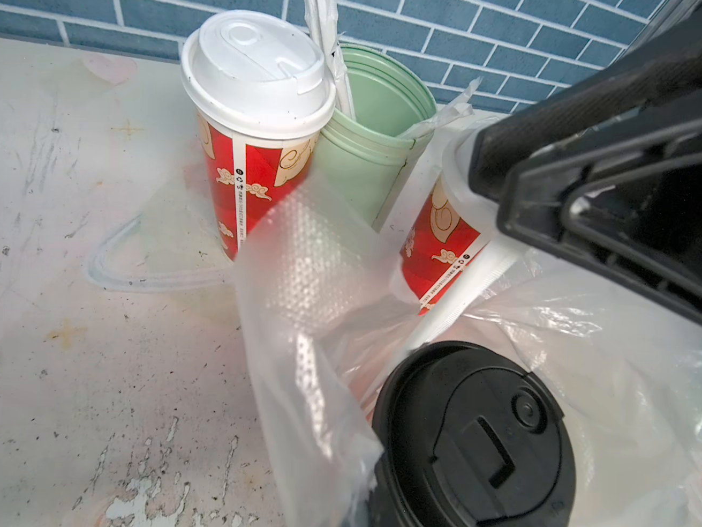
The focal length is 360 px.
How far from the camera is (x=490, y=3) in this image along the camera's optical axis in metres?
0.548

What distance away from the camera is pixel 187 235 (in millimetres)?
355

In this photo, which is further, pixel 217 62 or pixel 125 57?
pixel 125 57

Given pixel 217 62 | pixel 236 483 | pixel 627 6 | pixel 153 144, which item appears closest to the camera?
pixel 217 62

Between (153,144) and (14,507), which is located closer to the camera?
(14,507)

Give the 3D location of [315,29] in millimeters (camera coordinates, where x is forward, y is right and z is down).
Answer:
(256, -23, -147)

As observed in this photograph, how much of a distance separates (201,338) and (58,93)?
292 mm

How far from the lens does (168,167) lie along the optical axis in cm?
38.9

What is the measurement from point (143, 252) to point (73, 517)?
0.191 m

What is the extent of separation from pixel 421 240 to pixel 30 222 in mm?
328

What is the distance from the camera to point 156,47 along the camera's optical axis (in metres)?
0.477

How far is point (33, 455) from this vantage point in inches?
9.36

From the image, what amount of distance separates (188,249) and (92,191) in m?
0.101

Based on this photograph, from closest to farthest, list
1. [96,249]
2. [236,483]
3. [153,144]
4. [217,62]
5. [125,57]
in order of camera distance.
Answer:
[217,62] → [236,483] → [96,249] → [153,144] → [125,57]

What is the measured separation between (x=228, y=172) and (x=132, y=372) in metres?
0.163

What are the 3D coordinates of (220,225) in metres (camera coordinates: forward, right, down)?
(0.313, -0.109, -0.028)

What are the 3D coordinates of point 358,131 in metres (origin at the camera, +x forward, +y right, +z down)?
(0.262, 0.006, -0.086)

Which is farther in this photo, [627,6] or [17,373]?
[627,6]

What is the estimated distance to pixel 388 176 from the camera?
11.47 inches

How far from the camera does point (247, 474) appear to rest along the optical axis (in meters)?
0.264

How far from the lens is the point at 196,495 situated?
249mm

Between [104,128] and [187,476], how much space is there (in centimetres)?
33.2

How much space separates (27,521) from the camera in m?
0.220
